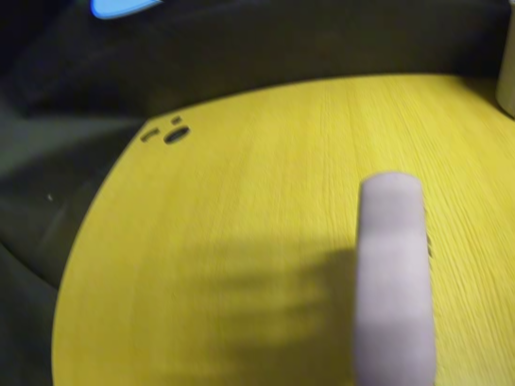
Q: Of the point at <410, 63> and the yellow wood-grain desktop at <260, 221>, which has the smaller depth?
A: The yellow wood-grain desktop at <260, 221>.
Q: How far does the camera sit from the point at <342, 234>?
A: 28.7 centimetres.
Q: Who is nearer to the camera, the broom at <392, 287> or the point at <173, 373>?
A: The broom at <392, 287>.
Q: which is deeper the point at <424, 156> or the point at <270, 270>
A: The point at <424, 156>.
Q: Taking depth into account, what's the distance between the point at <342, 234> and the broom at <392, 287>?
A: 18.7 centimetres.
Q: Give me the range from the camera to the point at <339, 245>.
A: 27.9 centimetres.
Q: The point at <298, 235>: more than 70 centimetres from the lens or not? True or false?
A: False.
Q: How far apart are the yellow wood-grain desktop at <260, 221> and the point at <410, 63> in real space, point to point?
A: 46.9 centimetres.
